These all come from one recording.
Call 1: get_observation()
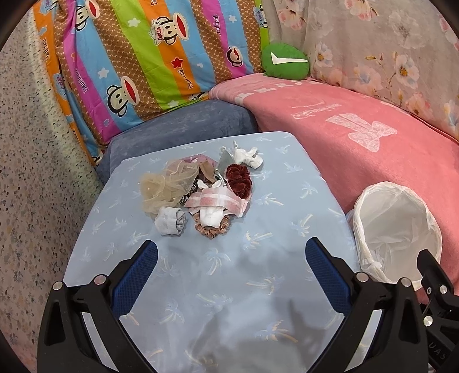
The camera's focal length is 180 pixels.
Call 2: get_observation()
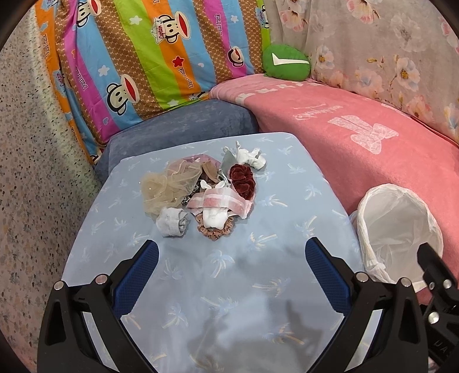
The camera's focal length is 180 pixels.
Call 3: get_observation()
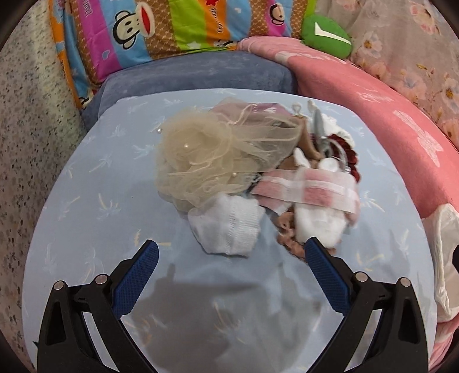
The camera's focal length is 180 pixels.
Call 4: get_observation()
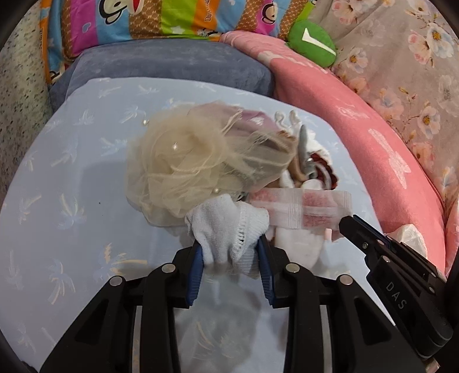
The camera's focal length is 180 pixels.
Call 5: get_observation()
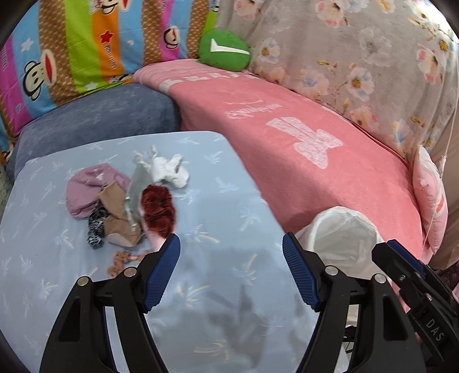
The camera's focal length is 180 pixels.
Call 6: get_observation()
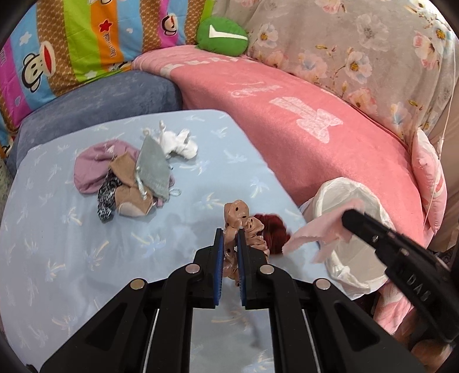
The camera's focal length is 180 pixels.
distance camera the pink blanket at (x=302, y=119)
45.7 cm
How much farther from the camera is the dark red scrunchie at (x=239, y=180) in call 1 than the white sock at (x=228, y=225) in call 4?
26.1 cm
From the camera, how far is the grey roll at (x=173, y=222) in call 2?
31.5 cm
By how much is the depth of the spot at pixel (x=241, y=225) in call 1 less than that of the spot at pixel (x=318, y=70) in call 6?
44.0 cm
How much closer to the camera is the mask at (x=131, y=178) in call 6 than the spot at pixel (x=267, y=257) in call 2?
5.4 cm
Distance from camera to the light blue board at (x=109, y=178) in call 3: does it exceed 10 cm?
yes
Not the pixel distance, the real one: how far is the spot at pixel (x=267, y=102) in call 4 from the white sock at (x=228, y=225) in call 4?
35.6 cm
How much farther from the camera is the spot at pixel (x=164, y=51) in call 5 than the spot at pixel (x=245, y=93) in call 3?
39.9 cm
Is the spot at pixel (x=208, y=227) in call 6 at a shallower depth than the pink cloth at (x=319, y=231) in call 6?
no
